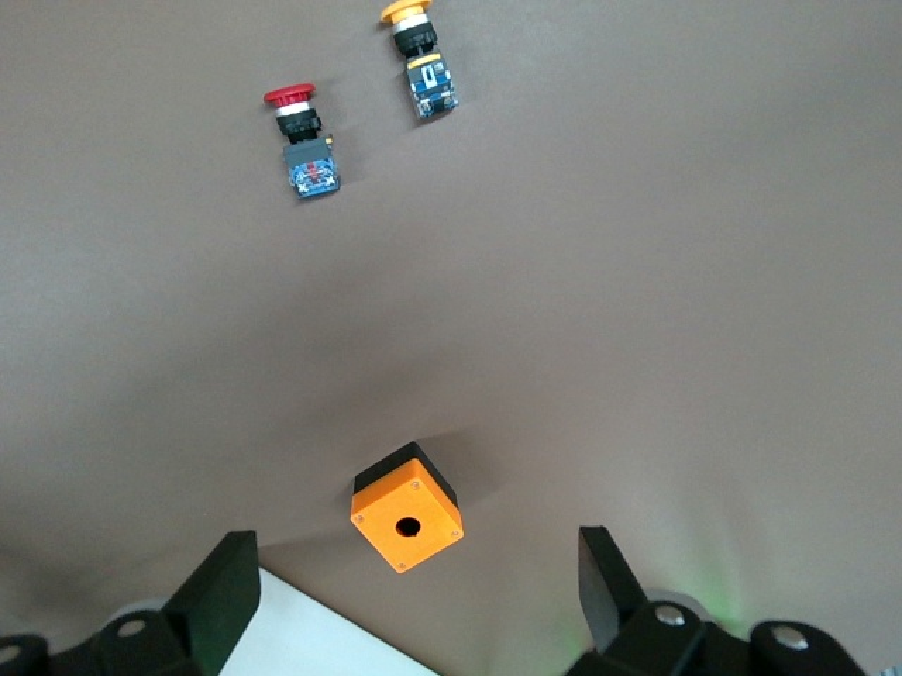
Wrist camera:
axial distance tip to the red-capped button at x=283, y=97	25 cm.
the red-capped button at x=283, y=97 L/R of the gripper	Left.
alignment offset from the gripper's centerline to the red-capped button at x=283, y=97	11 cm to the left, 20 cm up.
